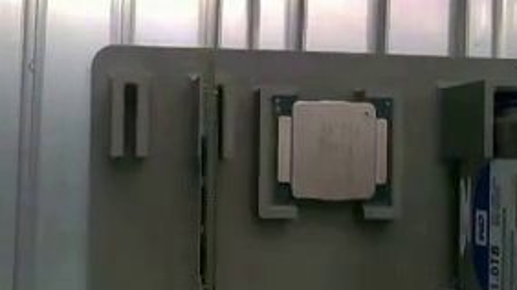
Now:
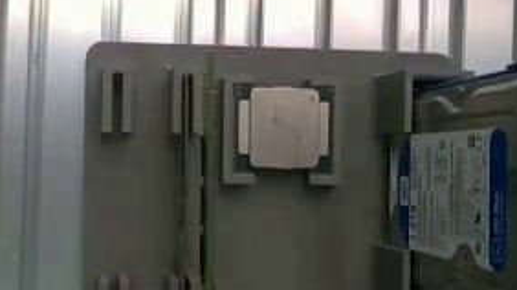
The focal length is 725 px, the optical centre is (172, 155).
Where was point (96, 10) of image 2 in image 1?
[104, 7]
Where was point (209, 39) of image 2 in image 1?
[240, 42]
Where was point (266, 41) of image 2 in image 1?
[309, 44]
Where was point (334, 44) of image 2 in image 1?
[390, 49]
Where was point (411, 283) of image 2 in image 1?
out of view
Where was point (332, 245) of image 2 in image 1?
out of view
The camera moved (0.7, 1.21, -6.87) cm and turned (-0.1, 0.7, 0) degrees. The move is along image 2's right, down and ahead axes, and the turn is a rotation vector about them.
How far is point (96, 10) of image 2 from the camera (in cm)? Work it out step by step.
In image 1: (104, 7)
Lens distortion: small
With the camera's turn undone = (104, 7) rotated by (0.1, -0.7, 0) degrees = (95, 5)
Parallax in y = 5 − 10 = -5 px, too small to triangulate
Depth ≈ 39.7 cm
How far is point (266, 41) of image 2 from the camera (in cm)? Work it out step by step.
In image 1: (309, 44)
Lens distortion: small
With the camera's turn undone = (309, 44) rotated by (0.1, -0.7, 0) degrees = (300, 43)
Parallax in x = 300 − 266 = 34 px
Pixels from centre = 300 − 172 = 128 px
Depth = (focal length × move right − pixels from centre × move ahead) / parallax = (725 × 0.7 − 128 × (-6.87)) / 34 = (507.5 − (-879.36)) / 34 = 1386.86 / 34 = 40.8 cm
